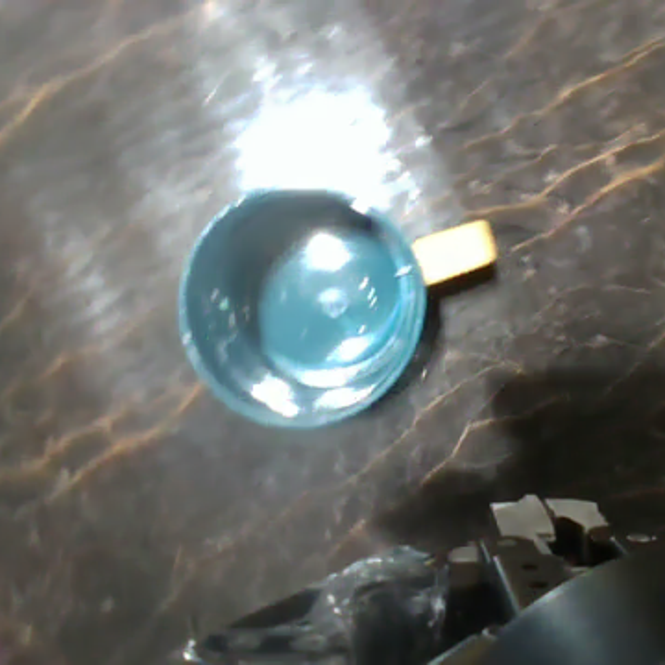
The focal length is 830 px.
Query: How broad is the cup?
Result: I'd estimate 100 mm.
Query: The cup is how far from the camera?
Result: The depth is 372 mm.
